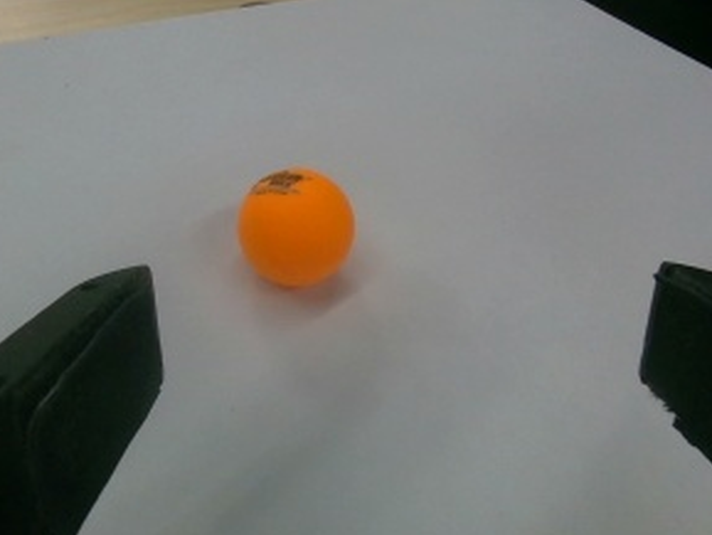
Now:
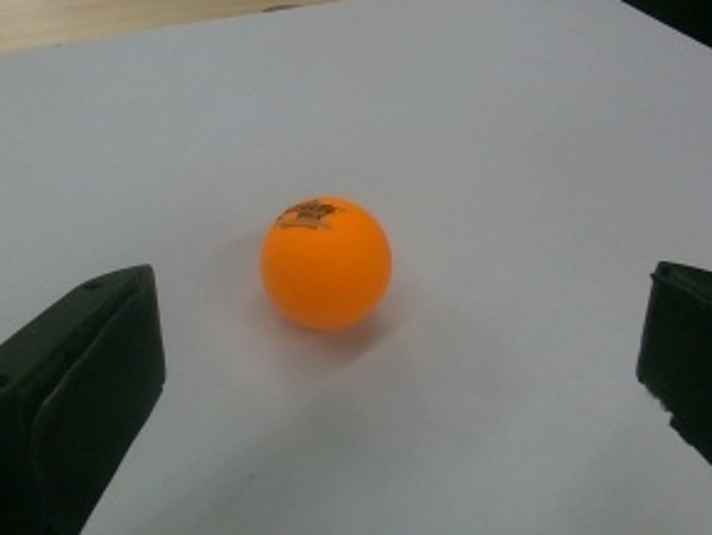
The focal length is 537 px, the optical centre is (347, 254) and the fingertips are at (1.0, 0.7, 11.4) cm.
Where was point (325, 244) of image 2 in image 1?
[294, 208]
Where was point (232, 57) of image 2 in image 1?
[212, 49]
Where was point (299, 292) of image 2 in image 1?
[272, 251]
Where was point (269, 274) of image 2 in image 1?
[246, 237]
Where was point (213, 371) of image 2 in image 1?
[197, 326]
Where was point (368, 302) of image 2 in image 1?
[333, 260]
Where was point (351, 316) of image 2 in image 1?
[318, 273]
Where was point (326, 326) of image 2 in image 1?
[296, 283]
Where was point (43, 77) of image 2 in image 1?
[32, 68]
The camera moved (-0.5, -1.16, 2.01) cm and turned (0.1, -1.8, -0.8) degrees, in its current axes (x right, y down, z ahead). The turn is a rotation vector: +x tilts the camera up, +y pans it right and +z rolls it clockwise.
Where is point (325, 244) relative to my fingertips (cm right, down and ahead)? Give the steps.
In image 1: (294, 208)
Lens distortion: small
With the camera's turn undone = (294, 208) rotated by (-0.1, 1.8, 0.8) degrees = (312, 208)
Parallax in y = 208 - 244 = -36 px
Pixels from centre = 208 - 254 = -46 px
Depth = (focal length * move down - pixels from centre * move ahead) / parallax = (537 * (-1.16) - (-46) * 2.01) / (-36) = (-622.92 - (-92.46)) / (-36) = -530.46 / (-36) = 14.7 cm
Right of the camera = (x - centre x) * depth / focal length = (325 - 347) * 14.7 / 537 = -0.6 cm
Down from the camera = (y - centre y) * depth / focal length = (244 - 254) * 14.7 / 537 = -0.3 cm
Offset = (right, down, depth) - fingertips = (-0.6, -0.3, 14.7) - (1.0, 0.7, 11.4) = (-1.6, -1.0, 3.3) cm
If I closed now, would that point be between the fingertips? no
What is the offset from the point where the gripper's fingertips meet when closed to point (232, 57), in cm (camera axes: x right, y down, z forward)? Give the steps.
In image 1: (212, 49)
Lens distortion: small
With the camera's turn undone = (212, 49) rotated by (-0.1, 1.8, 0.8) degrees = (233, 50)
Parallax in y = 50 - 57 = -7 px, too small to triangulate
Depth: about 27.1 cm
Right of the camera = (x - centre x) * depth / focal length = (232 - 347) * 27.1 / 537 = -5.8 cm
Down from the camera = (y - centre y) * depth / focal length = (57 - 254) * 27.1 / 537 = -9.9 cm
Offset = (right, down, depth) - fingertips = (-5.8, -9.9, 27.1) - (1.0, 0.7, 11.4) = (-6.8, -10.6, 15.7) cm
If I closed now, would that point be between the fingertips? no
